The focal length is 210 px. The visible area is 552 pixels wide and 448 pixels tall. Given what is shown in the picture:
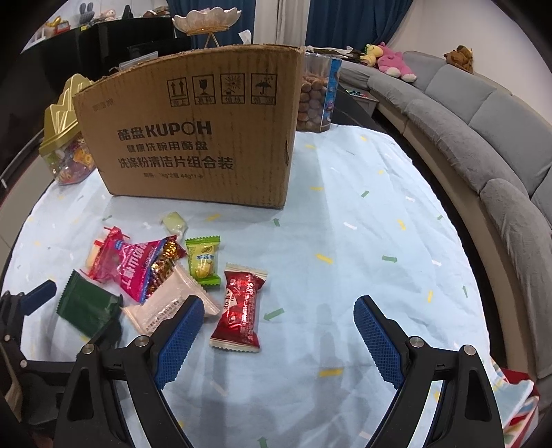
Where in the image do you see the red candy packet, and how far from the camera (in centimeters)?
(241, 307), 13.5 centimeters

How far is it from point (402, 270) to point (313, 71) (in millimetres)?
302

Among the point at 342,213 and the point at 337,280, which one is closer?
the point at 337,280

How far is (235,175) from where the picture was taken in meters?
0.180

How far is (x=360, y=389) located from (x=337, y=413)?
24 mm

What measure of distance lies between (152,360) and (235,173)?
6.18 inches

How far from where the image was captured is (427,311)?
0.491 feet

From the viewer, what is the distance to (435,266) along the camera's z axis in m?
0.179

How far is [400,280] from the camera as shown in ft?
0.555

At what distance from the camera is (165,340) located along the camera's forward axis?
2.80 inches

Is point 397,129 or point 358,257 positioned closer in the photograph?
point 358,257

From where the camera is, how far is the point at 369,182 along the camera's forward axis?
255 millimetres

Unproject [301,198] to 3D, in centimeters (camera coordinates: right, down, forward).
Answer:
(2.4, -4.1, 22.5)

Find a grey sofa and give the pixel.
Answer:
(483,138)

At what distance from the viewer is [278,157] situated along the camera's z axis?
0.161 meters

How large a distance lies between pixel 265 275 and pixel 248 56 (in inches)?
6.09

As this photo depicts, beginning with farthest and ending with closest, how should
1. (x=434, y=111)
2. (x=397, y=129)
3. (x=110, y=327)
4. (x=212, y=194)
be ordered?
(x=397, y=129) > (x=434, y=111) > (x=212, y=194) > (x=110, y=327)

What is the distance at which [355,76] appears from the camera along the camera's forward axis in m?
1.316

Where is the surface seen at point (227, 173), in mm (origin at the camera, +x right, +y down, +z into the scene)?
(-46, -57, 179)
